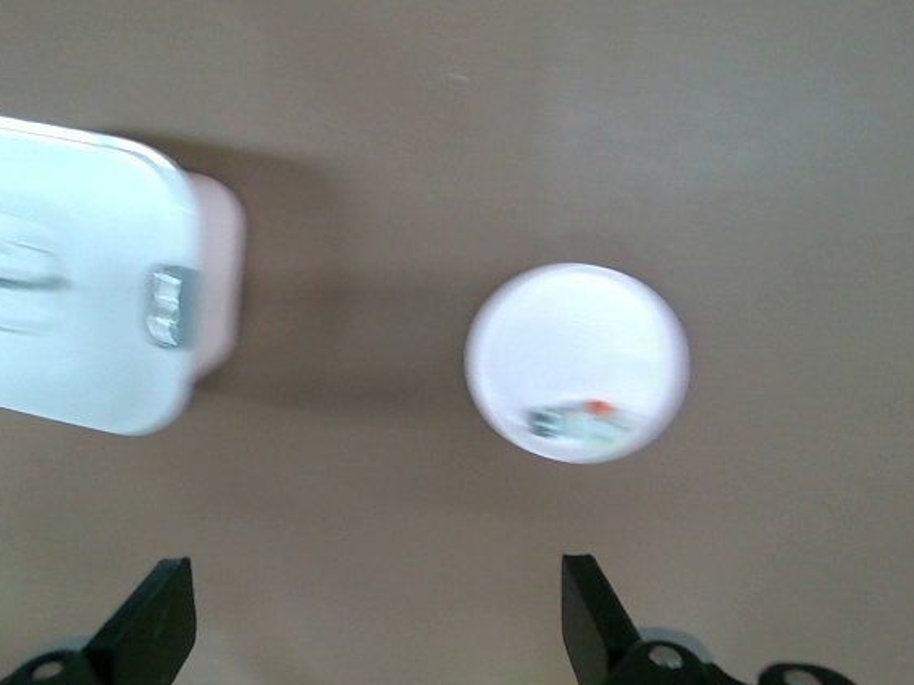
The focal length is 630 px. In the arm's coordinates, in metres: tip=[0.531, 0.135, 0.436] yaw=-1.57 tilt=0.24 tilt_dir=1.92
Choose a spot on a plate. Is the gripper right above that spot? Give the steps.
Plate: pixel (577, 328)
Going straight down, the gripper lands at: (507, 312)
Gap right in the picture: about 0.063 m
Gap up in the picture: about -0.015 m
Picture right, in the arm's axes = (cos(yaw), sin(yaw)) = (cos(-1.57), sin(-1.57)) = (0.001, -1.000)
Picture up, in the arm's axes = (-sin(yaw), cos(yaw)) = (1.000, 0.001)
Move = gap right * picture right + gap up * picture up = 0.063 * (0.001, -1.000) + (-0.015) * (1.000, 0.001) = (-0.015, -0.063) m
New position = tip + move = (0.531, 0.135) + (-0.015, -0.063) = (0.516, 0.072) m
Length of the move = sqrt((-0.015)^2 + (-0.063)^2) = 0.065 m
Lined up (within 0.02 m)? 0.065 >= 0.02, so no
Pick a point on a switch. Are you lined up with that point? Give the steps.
Switch: pixel (574, 420)
Going straight down, the gripper lands at: (507, 312)
Gap right in the picture: about 0.063 m
Gap up in the picture: about -0.095 m
Picture right, in the arm's axes = (cos(yaw), sin(yaw)) = (cos(-1.57), sin(-1.57)) = (0.001, -1.000)
Picture up, in the arm's axes = (-sin(yaw), cos(yaw)) = (1.000, 0.001)
Move = gap right * picture right + gap up * picture up = 0.063 * (0.001, -1.000) + (-0.095) * (1.000, 0.001) = (-0.095, -0.063) m
New position = tip + move = (0.531, 0.135) + (-0.095, -0.063) = (0.436, 0.072) m
Length of the move = sqrt((-0.095)^2 + (-0.063)^2) = 0.114 m
Lined up (within 0.02 m)? 0.114 >= 0.02, so no
